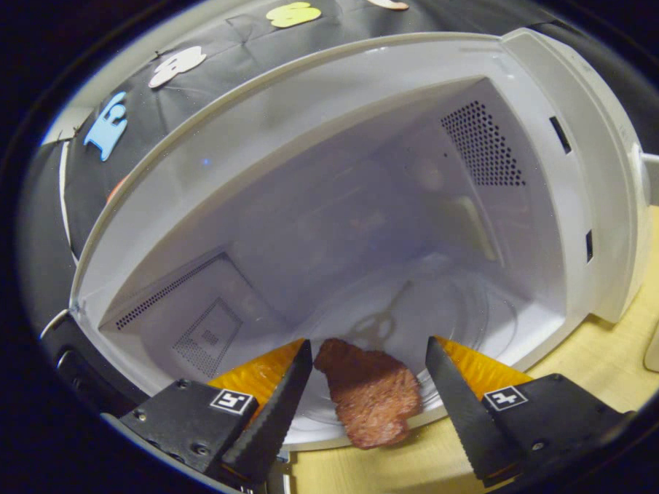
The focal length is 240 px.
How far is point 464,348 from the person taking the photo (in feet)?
0.339

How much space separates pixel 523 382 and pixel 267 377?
0.121 metres

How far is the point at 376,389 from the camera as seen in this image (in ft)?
0.474

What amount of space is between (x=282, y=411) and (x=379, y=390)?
0.098 m

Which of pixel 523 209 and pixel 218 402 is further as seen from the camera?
pixel 523 209

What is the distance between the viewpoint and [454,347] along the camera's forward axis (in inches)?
4.19

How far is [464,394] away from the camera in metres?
0.066

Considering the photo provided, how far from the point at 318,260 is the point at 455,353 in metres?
0.270

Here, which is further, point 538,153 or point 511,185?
point 511,185

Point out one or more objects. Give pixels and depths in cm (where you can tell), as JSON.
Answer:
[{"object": "round glass turntable", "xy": [465, 311]}, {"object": "microwave oven", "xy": [356, 203]}, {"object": "food", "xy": [371, 401], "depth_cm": 13.4}]

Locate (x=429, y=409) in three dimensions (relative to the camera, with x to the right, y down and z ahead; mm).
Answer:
(65, 130, 114)

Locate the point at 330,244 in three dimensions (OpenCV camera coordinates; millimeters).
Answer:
(2, -4, 347)

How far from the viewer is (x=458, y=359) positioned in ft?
0.305

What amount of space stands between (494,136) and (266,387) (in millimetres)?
194

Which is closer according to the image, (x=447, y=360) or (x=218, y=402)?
(x=218, y=402)

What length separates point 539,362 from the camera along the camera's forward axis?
0.345ft

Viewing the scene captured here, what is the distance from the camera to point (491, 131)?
97 mm

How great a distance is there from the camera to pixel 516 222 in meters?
0.122
